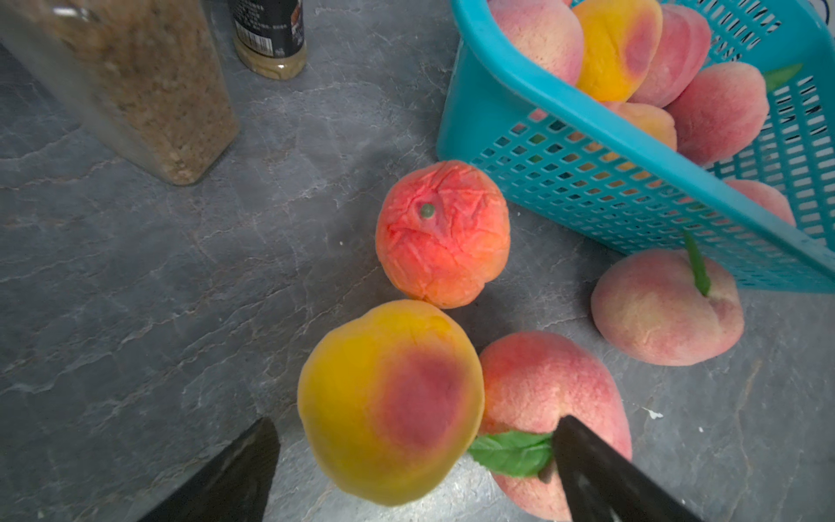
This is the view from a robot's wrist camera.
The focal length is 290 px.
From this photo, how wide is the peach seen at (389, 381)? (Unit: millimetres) 68 mm
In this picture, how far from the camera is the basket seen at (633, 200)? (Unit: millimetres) 164 mm
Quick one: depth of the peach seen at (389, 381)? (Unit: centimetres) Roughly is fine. 10 cm
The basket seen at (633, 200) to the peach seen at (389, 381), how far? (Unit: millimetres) 163 mm
